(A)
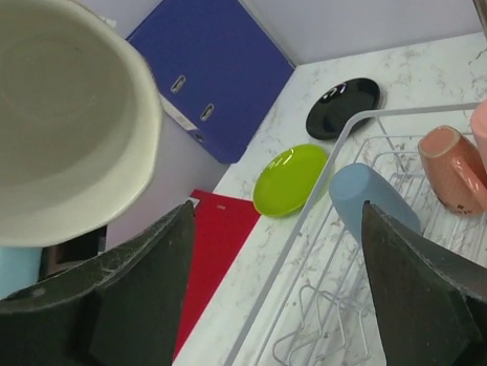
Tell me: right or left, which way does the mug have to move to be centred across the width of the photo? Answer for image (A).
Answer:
left
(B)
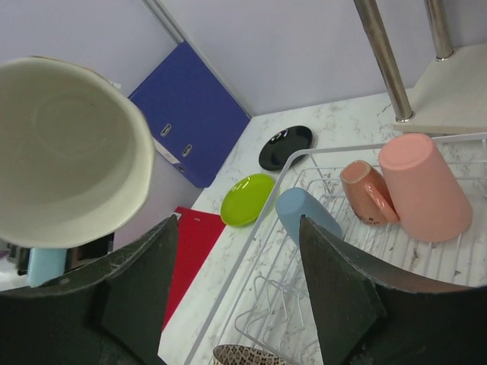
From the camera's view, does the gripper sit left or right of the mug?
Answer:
left
